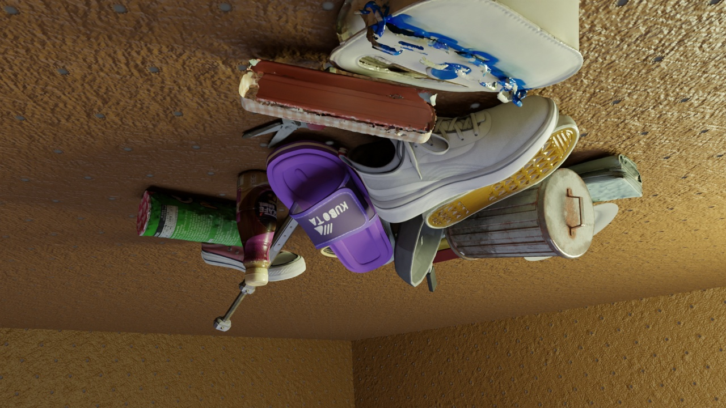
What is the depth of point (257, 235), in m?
0.737
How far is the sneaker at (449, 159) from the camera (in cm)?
63.0
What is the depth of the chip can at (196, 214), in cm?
87.3
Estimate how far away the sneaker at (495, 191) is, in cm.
71.5
